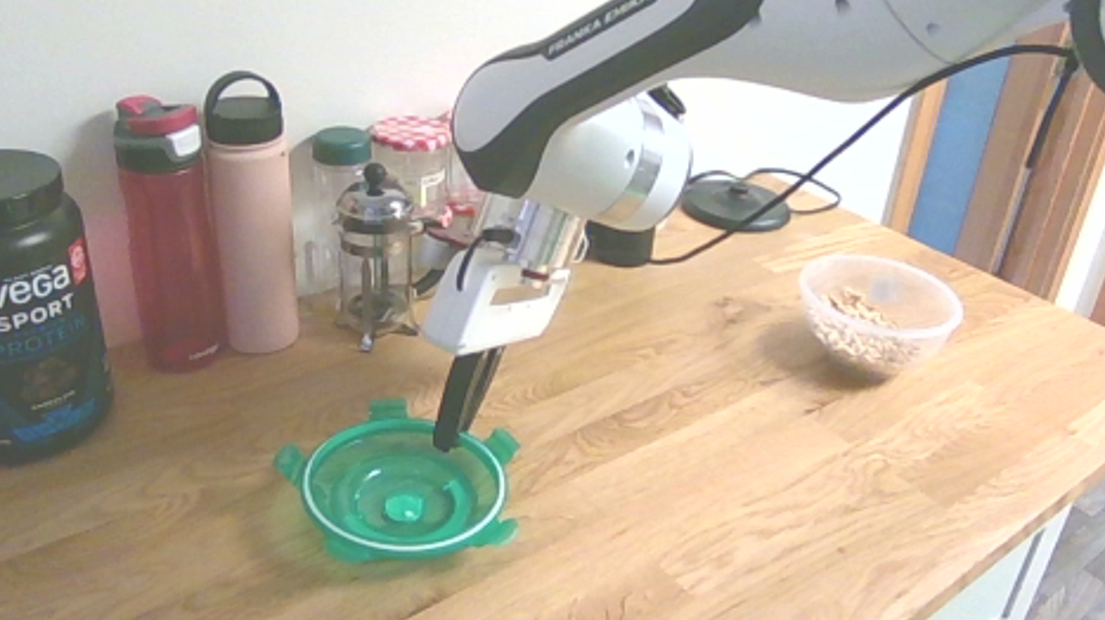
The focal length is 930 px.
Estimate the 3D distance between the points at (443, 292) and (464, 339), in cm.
3.9
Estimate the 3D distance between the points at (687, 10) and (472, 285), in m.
0.27
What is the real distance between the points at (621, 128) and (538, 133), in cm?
7.3
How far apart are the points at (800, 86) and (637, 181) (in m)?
0.16
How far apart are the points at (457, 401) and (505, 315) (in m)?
0.08
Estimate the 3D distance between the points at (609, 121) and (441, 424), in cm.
30.7
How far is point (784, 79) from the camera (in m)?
0.52
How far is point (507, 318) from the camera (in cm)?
76.1
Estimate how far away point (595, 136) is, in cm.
62.6
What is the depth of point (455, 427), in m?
0.78
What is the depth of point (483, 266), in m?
0.69
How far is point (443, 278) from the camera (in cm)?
69.7
